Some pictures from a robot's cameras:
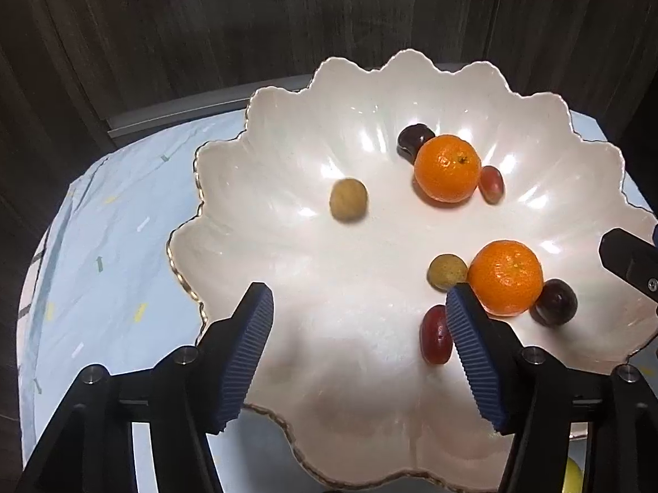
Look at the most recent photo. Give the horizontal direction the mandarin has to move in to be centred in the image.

left

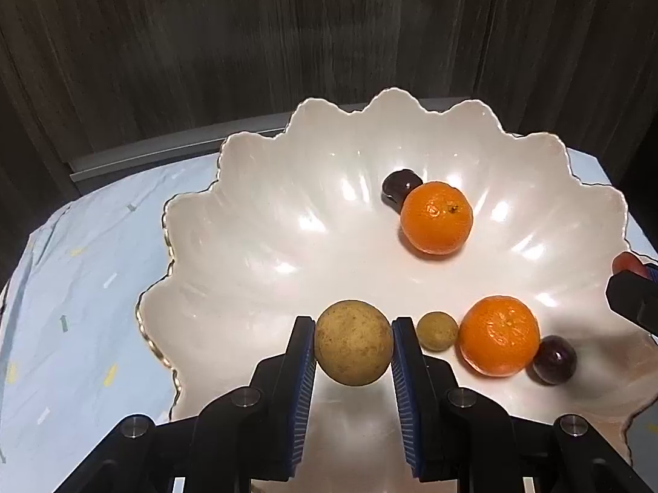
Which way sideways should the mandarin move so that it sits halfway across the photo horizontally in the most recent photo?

left

